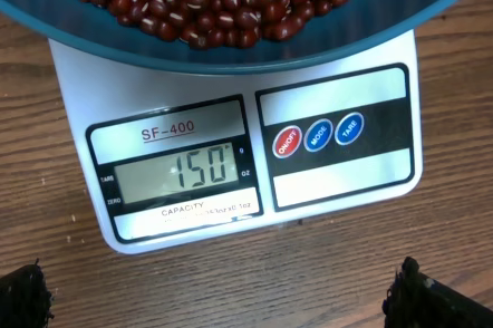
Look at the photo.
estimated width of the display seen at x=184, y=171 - 0.7 inches
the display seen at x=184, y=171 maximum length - 2.0 inches
